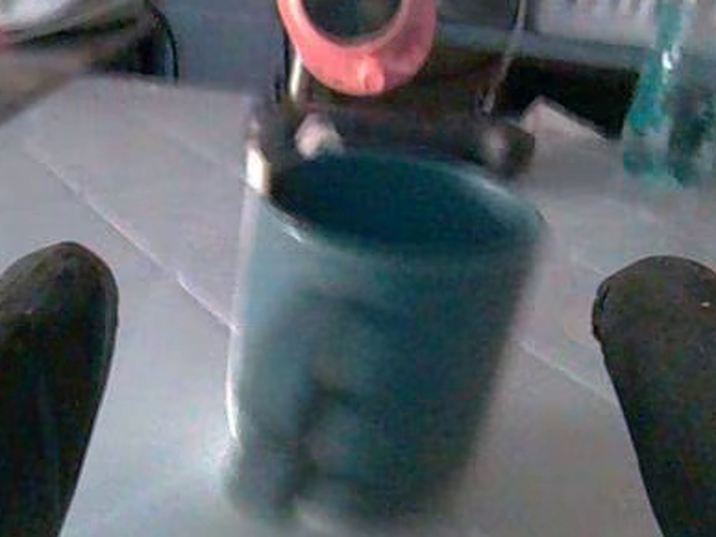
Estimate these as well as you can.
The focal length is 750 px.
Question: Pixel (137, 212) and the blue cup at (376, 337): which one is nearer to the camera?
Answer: blue cup at (376, 337)

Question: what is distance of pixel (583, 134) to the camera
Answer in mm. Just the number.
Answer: 587

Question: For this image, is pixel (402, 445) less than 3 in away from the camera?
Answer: No

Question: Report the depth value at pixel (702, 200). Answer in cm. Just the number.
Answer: 48.9

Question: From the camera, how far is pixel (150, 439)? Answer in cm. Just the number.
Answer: 21.3

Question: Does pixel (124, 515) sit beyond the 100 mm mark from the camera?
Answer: Yes

